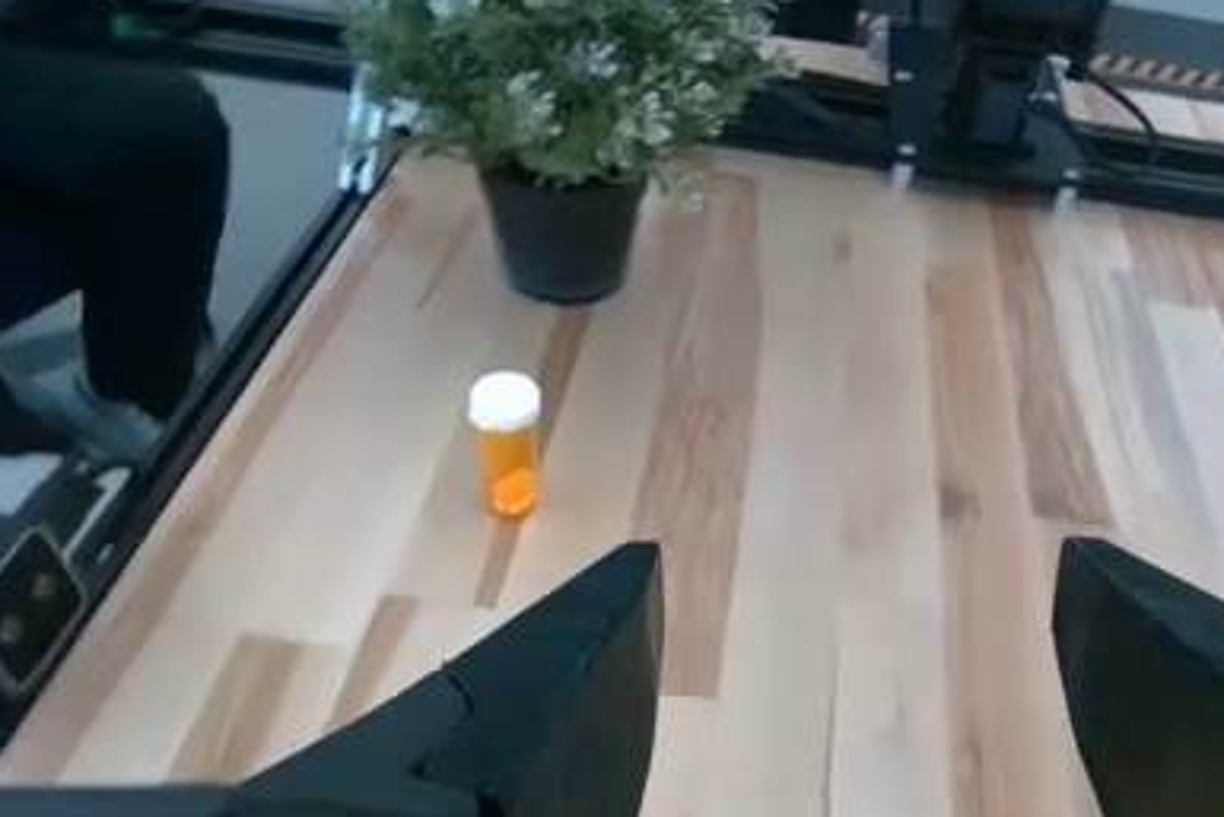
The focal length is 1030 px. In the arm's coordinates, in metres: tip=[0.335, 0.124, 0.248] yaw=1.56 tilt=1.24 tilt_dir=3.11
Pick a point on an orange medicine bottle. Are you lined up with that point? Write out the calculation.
Orange medicine bottle: at (503, 414)
Going straight down, the gripper lands: below the image
Error right in the image: about -0.100 m
Error up in the image: about 0.232 m
Image right, in the arm's axes = (cos(yaw), sin(yaw)) = (cos(1.56), sin(1.56)) = (0.011, 1.000)
Image up, in the arm's axes = (-sin(yaw), cos(yaw)) = (-1.000, 0.011)
Move = error right * image right + error up * image up = -0.100 * (0.011, 1.000) + 0.232 * (-1.000, 0.011) = (-0.233, -0.097) m
Target = tip + move = (0.335, 0.124) + (-0.233, -0.097) = (0.102, 0.027) m
Length of the move = sqrt((-0.233)^2 + (-0.097)^2) = 0.252 m
Lined up (within 0.02 m)? 0.252 >= 0.02, so no
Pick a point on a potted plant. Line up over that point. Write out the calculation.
Potted plant: at (557, 17)
Going straight down, the gripper lands: below the image
Error right in the image: about -0.092 m
Error up in the image: about 0.346 m
Image right, in the arm's axes = (cos(yaw), sin(yaw)) = (cos(1.56), sin(1.56)) = (0.011, 1.000)
Image up, in the arm's axes = (-sin(yaw), cos(yaw)) = (-1.000, 0.011)
Move = error right * image right + error up * image up = -0.092 * (0.011, 1.000) + 0.346 * (-1.000, 0.011) = (-0.347, -0.088) m
Target = tip + move = (0.335, 0.124) + (-0.347, -0.088) = (-0.012, 0.036) m
Length of the move = sqrt((-0.347)^2 + (-0.088)^2) = 0.358 m
Lined up already (within 0.02 m)? 0.358 >= 0.02, so no
